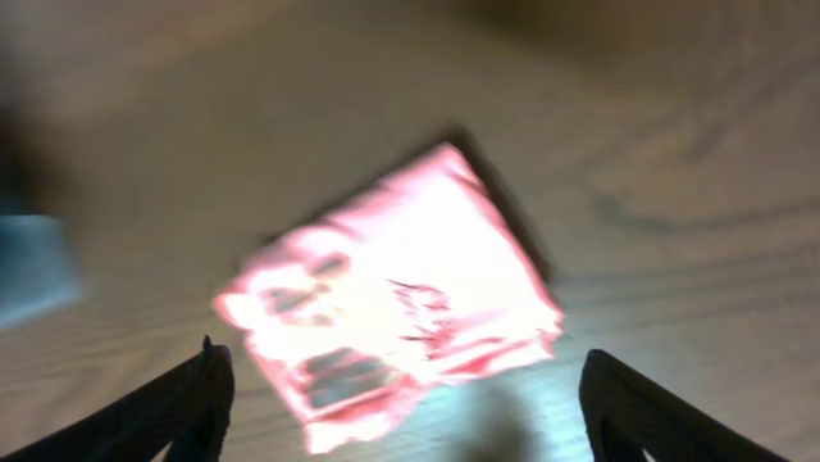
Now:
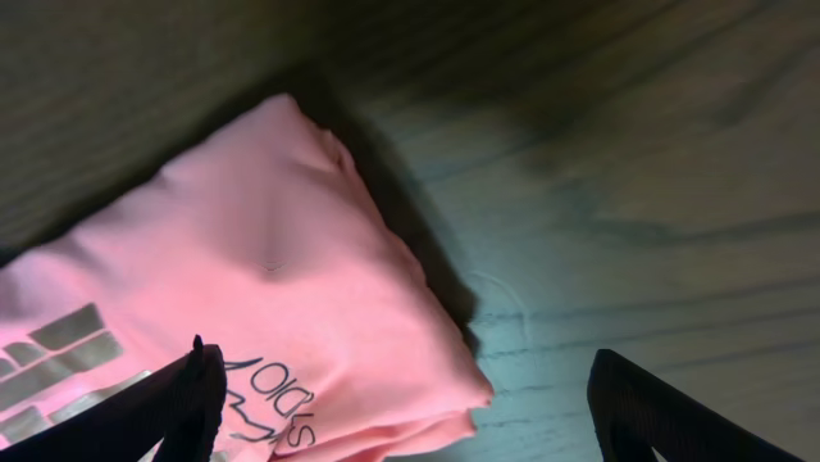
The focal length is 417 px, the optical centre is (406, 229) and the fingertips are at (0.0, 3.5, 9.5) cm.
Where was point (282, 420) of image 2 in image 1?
[436, 327]
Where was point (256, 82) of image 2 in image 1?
[426, 138]
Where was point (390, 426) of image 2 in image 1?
[498, 338]
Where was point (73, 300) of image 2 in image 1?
[331, 251]
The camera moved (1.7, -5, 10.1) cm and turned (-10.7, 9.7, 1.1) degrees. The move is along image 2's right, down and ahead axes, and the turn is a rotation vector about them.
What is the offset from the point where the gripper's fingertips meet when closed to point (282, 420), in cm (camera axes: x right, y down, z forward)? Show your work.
Same point in image 1: (436, 327)
Lens distortion: small
With the camera's turn undone = (436, 327) rotated by (10.7, -9.7, -1.1) degrees = (366, 247)
Parallax in y = 247 - 420 = -173 px
Pixels from centre = 247 - 229 = 18 px
Depth = (focal length * move down - pixels from centre * move ahead) / parallax = (417 * (-5) - 18 * 10.1) / (-173) = (-2085 - 181.8) / (-173) = -2266.8 / (-173) = 13.1 cm
Right of the camera = (x - centre x) * depth / focal length = (282 - 406) * 13.1 / 417 = -3.9 cm
Down from the camera = (y - centre y) * depth / focal length = (420 - 229) * 13.1 / 417 = 6.0 cm
Offset = (right, down, depth) - fingertips = (-3.9, 6.0, 13.1) - (0.0, 3.5, 9.5) = (-3.9, 2.5, 3.6) cm
Between the fingers? no
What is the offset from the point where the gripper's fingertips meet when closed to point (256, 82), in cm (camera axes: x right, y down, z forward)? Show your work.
Same point in image 1: (426, 138)
Lens distortion: small
With the camera's turn undone = (426, 138) rotated by (10.7, -9.7, -1.1) degrees = (351, 51)
Parallax in x = 351 - 256 = 95 px
Pixels from centre = 351 - 406 = -55 px
Depth = (focal length * move right - pixels from centre * move ahead) / parallax = (417 * 1.7 - (-55) * 10.1) / 95 = (708.9 - (-555.5)) / 95 = 1264.4 / 95 = 13.3 cm
Right of the camera = (x - centre x) * depth / focal length = (256 - 406) * 13.3 / 417 = -4.8 cm
Down from the camera = (y - centre y) * depth / focal length = (82 - 229) * 13.3 / 417 = -4.7 cm
Offset = (right, down, depth) - fingertips = (-4.8, -4.7, 13.3) - (0.0, 3.5, 9.5) = (-4.8, -8.2, 3.8) cm
Between the fingers? no
